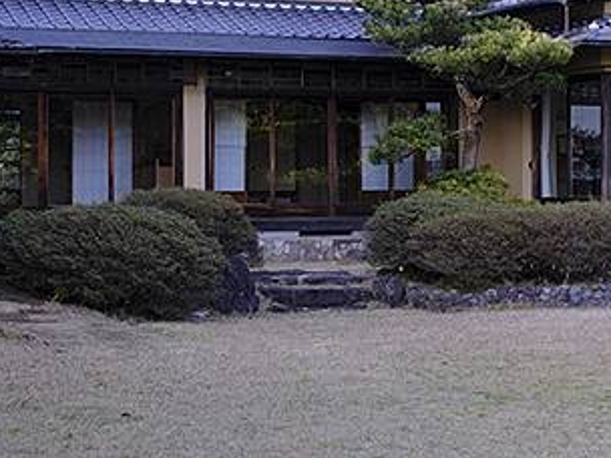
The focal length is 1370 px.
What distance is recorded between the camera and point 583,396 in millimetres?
9718

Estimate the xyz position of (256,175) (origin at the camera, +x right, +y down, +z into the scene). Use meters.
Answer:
(-0.77, -0.84, 21.50)

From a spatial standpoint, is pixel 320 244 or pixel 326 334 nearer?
pixel 326 334

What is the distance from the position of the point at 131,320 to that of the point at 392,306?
10.9ft

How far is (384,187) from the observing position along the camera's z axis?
72.8ft

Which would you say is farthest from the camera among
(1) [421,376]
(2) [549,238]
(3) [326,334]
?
(2) [549,238]

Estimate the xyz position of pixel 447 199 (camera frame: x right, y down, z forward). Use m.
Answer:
(1.74, -0.36, 16.75)

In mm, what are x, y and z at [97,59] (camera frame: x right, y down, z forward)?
(-3009, -2460, 19872)

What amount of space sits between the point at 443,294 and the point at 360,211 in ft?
20.7

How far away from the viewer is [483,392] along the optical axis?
32.5 feet

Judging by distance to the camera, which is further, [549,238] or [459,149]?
[459,149]

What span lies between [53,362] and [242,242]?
6.57 metres

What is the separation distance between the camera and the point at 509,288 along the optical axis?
1581 centimetres

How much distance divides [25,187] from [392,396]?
466 inches

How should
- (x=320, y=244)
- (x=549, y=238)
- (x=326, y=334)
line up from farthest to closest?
(x=320, y=244) → (x=549, y=238) → (x=326, y=334)

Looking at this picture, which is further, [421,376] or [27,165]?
[27,165]

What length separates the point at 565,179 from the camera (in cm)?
2089

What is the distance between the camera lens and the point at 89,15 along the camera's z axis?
2078 cm

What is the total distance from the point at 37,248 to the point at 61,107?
252 inches

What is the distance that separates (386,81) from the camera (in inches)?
856

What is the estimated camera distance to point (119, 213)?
14.5 m

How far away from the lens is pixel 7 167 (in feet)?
66.8

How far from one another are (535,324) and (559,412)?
4.82 metres
